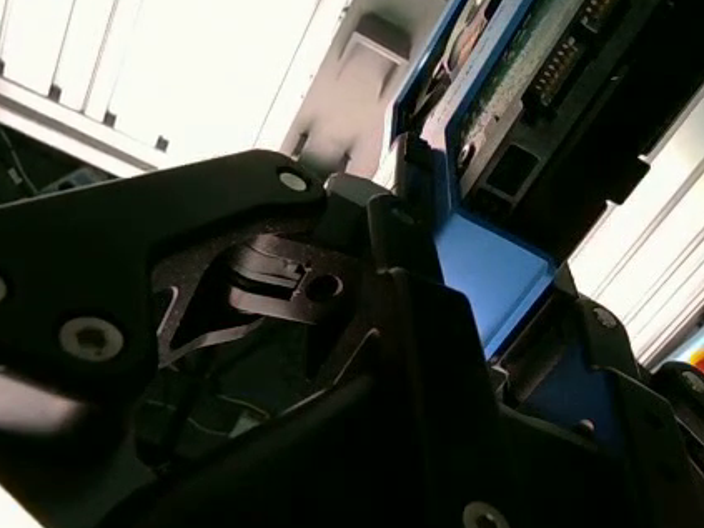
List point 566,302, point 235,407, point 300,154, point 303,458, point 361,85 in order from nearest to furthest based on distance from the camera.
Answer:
point 303,458 → point 566,302 → point 361,85 → point 300,154 → point 235,407

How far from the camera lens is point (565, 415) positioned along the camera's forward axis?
0.350ft

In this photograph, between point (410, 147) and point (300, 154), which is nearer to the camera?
point (410, 147)

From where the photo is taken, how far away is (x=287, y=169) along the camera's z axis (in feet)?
0.369

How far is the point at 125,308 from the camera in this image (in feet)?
0.250

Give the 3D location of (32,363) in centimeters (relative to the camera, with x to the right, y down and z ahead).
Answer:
(-3.1, 1.0, 6.7)

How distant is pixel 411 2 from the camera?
422 mm

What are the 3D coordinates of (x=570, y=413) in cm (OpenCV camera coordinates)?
(3.6, 2.5, 10.6)

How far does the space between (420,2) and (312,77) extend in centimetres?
9.1

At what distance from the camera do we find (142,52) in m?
0.468

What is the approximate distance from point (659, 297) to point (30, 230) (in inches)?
21.18

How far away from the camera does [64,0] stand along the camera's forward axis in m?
0.454

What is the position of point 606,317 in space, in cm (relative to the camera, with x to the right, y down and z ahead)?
(5.0, 1.0, 12.4)

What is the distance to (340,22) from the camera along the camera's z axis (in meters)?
0.437

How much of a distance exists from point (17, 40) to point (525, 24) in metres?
0.438

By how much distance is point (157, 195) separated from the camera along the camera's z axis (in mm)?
94

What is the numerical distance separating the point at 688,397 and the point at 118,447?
94 mm

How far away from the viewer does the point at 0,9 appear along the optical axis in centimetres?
46.3

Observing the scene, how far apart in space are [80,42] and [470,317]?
1.492 feet

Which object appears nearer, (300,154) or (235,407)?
(300,154)

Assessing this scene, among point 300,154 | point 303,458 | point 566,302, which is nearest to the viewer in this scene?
point 303,458

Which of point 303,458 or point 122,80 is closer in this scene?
point 303,458

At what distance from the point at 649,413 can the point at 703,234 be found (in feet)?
1.525
